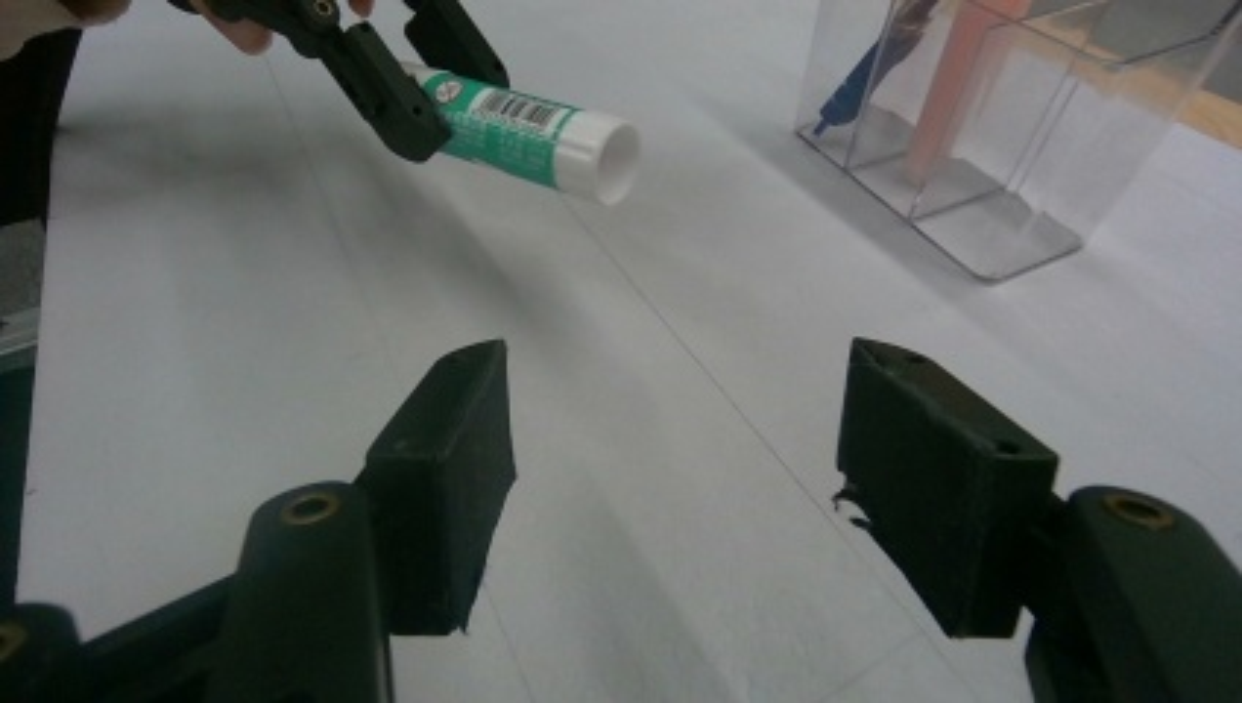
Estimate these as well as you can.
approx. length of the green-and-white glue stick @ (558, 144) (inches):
2.4
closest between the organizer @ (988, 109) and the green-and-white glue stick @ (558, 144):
green-and-white glue stick
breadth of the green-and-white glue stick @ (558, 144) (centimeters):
2.3
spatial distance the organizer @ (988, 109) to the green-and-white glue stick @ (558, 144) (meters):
0.149
